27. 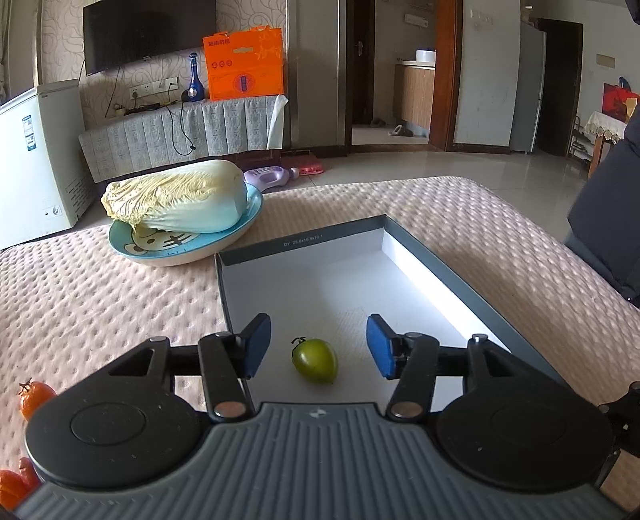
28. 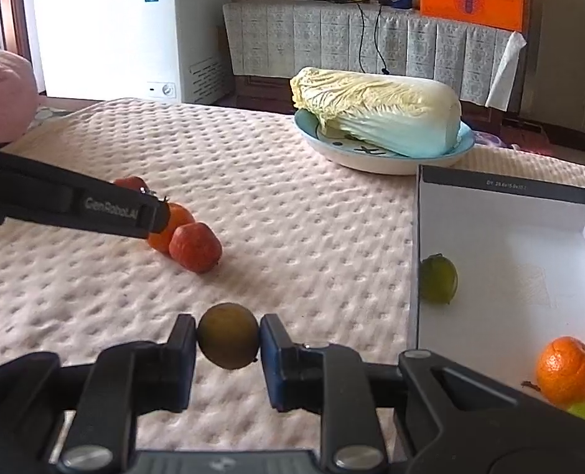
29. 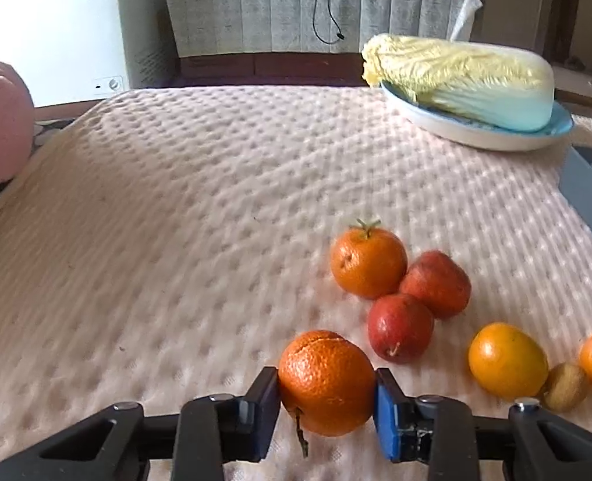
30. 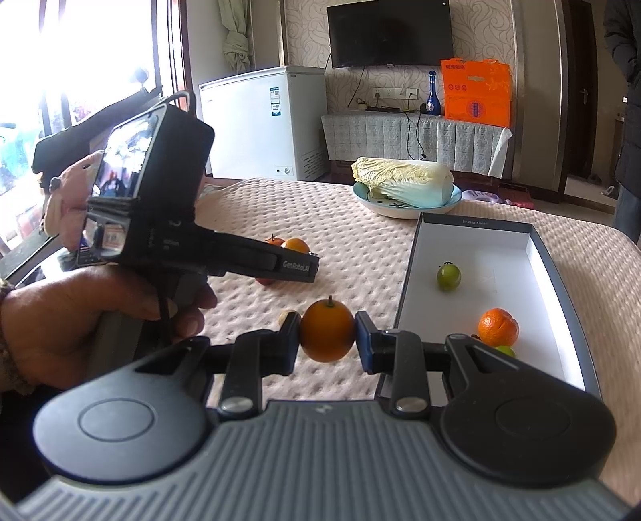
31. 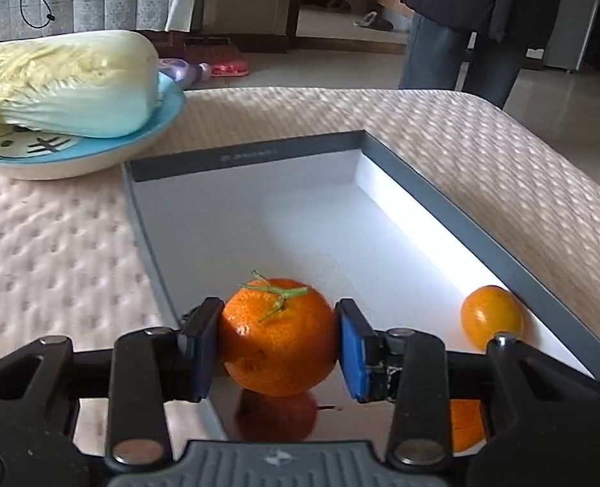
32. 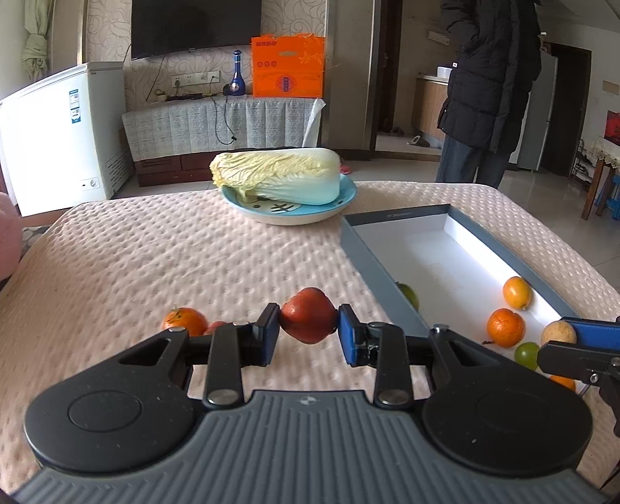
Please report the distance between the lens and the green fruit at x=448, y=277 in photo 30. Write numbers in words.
Three hundred four millimetres

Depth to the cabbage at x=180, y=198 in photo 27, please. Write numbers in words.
Three hundred three millimetres

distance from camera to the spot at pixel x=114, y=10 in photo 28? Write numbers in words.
One thousand six hundred ninety millimetres

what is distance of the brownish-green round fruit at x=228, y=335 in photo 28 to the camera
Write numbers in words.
One hundred nineteen millimetres

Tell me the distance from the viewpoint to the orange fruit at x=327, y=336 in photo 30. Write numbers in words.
One hundred sixteen millimetres

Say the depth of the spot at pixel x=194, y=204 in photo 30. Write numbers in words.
One hundred thirty-seven millimetres

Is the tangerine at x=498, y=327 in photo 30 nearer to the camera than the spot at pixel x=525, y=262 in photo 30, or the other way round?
The tangerine at x=498, y=327 in photo 30

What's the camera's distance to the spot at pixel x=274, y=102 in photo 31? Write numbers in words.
Four hundred sixty-three millimetres

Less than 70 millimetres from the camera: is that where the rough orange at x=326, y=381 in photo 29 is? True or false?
False

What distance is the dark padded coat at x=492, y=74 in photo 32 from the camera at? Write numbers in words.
Eight hundred sixty-three millimetres

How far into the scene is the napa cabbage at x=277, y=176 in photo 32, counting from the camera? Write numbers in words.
Three hundred ninety-eight millimetres

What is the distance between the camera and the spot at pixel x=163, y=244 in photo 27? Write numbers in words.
Three hundred thirty millimetres

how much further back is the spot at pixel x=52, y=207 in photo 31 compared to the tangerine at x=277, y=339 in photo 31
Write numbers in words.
One hundred sixty-one millimetres

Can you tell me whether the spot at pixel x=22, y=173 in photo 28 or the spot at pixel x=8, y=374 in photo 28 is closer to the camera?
The spot at pixel x=8, y=374 in photo 28

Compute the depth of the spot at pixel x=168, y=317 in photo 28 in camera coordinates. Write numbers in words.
Two hundred seventy-seven millimetres

